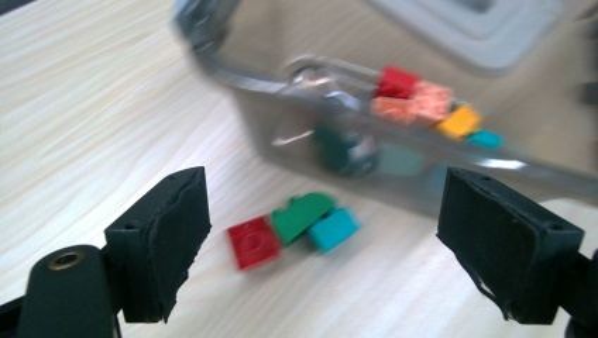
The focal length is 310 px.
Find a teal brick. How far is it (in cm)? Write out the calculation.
Location: (333, 228)
Opposite edges: (314, 242), (351, 216)
Size in pixels = sqrt((351 - 314)^2 + (242 - 216)^2) = 45 px
Real size: about 3.2 cm
Depth = focal length * real size / size in pixels = 310 * 3.2 / 45 = 22.0 cm
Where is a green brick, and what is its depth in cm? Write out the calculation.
Location: (302, 214)
Opposite edges: (275, 232), (325, 193)
Size in pixels = sqrt((325 - 275)^2 + (232 - 193)^2) = 63 px
Real size: about 4.6 cm
Depth = focal length * real size / size in pixels = 310 * 4.6 / 63 = 22.6 cm
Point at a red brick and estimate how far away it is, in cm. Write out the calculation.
Location: (254, 241)
Opposite edges: (247, 222), (263, 264)
Size in pixels = sqrt((263 - 247)^2 + (264 - 222)^2) = 45 px
Real size: about 3.2 cm
Depth = focal length * real size / size in pixels = 310 * 3.2 / 45 = 22.0 cm
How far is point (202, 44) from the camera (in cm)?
14.8
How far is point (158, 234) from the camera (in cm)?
6.9
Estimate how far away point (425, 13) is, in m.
0.34
